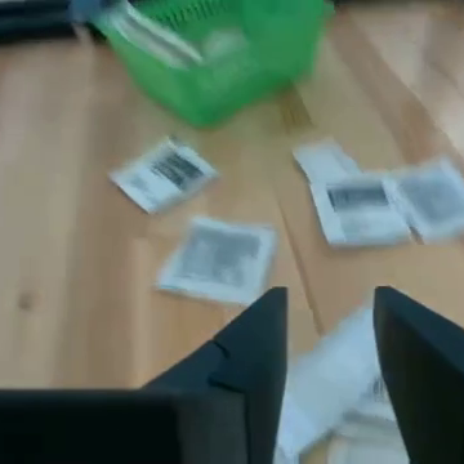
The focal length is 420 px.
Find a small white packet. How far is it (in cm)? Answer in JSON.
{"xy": [217, 270], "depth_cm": 23.5}
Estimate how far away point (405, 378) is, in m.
0.084
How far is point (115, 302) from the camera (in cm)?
22.3
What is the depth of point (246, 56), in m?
0.308
